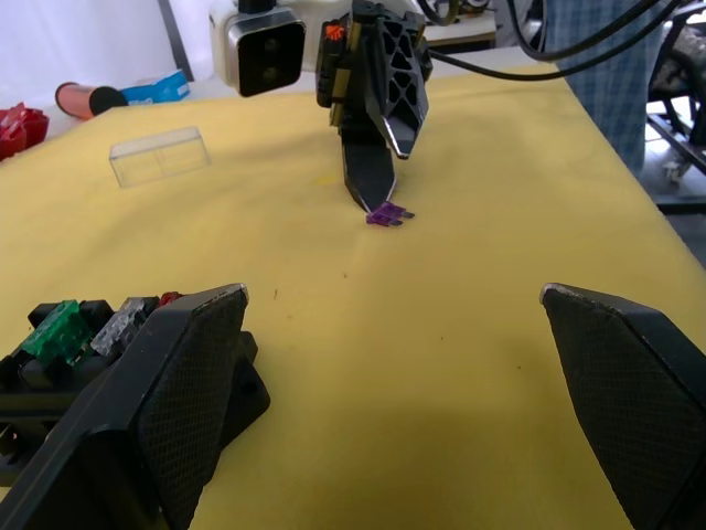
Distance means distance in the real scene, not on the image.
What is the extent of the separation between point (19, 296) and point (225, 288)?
16.9cm

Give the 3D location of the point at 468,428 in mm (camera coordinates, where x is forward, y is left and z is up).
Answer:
(109, -30, -42)

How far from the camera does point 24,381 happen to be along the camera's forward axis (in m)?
0.12

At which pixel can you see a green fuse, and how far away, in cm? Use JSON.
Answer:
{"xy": [56, 327], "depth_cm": 12.1}

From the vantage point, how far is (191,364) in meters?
0.07

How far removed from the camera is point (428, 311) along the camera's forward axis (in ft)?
0.50

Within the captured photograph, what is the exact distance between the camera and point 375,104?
0.653 feet

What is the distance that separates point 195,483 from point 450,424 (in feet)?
0.21

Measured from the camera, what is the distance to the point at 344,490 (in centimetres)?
10.4

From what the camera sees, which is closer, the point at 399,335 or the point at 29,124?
the point at 399,335

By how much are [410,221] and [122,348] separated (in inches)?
5.26

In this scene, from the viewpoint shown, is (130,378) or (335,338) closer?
(130,378)

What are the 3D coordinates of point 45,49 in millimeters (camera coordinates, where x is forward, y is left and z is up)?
(836, 578, 408)

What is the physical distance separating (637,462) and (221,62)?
24.2 centimetres

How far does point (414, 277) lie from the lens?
0.563ft

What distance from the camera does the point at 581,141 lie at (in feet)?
0.86

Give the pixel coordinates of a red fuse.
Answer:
(168, 299)

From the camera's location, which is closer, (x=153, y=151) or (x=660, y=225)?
(x=660, y=225)

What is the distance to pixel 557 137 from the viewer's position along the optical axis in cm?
27.2

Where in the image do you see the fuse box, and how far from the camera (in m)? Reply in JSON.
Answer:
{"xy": [65, 364], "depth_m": 0.119}

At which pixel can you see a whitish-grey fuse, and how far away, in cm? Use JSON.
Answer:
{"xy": [128, 322], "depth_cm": 12.0}
